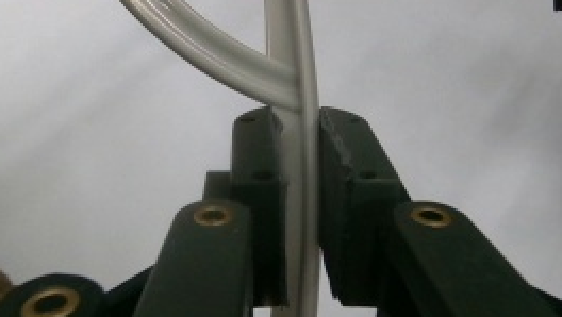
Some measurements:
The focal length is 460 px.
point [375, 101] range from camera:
0.361 metres.
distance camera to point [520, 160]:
0.360 metres.
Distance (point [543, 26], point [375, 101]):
0.207 metres.
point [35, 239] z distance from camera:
0.263 metres.
